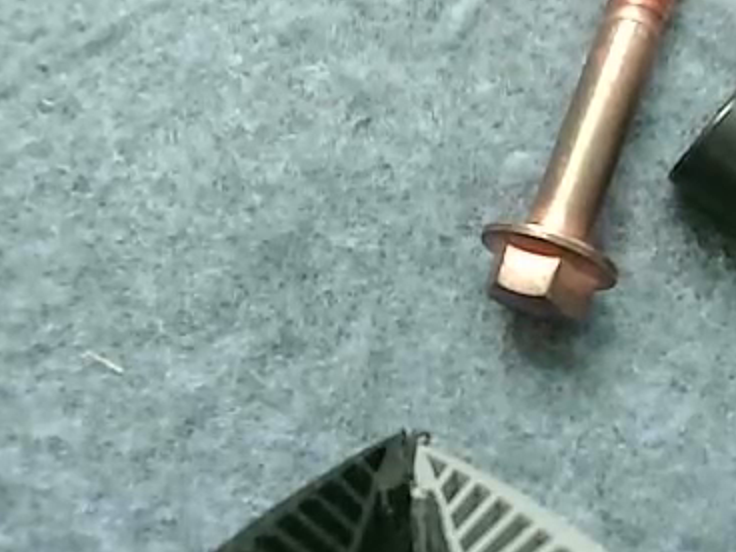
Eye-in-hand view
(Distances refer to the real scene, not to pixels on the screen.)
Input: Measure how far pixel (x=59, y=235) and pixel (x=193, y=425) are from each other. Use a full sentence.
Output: A string stretched from pixel (x=59, y=235) to pixel (x=193, y=425) would measure 37 millimeters.
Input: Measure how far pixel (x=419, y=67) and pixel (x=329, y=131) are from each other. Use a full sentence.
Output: A string stretched from pixel (x=419, y=67) to pixel (x=329, y=131) would measure 18 millimeters.
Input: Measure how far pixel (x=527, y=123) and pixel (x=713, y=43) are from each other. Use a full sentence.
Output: A string stretched from pixel (x=527, y=123) to pixel (x=713, y=43) would measure 33 millimeters.
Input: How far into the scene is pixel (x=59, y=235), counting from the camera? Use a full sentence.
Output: The camera sees pixel (x=59, y=235) at a depth of 149 millimeters.
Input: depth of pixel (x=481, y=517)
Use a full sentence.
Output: The distance between the lens and pixel (x=481, y=517) is 107 millimeters.
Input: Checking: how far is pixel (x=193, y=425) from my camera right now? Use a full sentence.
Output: Pixel (x=193, y=425) lies at roughly 142 millimeters from the camera.
